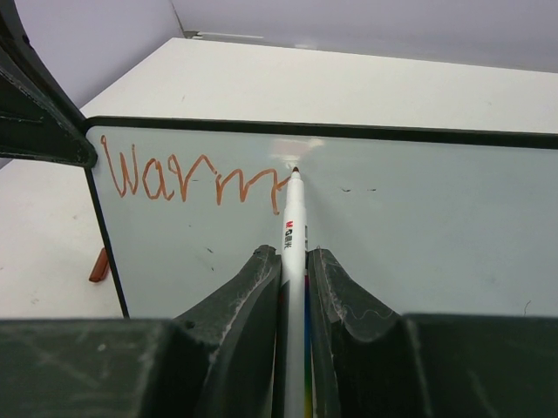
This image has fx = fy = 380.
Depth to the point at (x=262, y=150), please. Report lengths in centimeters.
It's 19.9 cm away.
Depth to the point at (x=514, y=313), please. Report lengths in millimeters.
Approximately 180 mm.
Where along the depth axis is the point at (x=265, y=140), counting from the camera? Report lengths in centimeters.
Approximately 19.6 cm.
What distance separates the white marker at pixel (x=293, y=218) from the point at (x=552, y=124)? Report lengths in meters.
0.440 m
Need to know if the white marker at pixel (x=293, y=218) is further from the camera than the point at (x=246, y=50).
no
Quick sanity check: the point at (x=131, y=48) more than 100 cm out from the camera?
no
